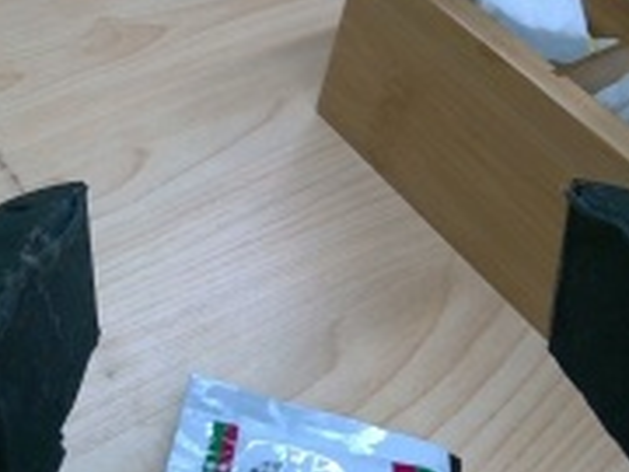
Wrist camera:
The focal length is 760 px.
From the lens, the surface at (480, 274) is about 270 mm away.
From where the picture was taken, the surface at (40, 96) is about 281 mm away.
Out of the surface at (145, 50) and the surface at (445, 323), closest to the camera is the surface at (445, 323).
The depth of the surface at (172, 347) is 224 mm.
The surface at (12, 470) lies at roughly 75 mm from the camera.
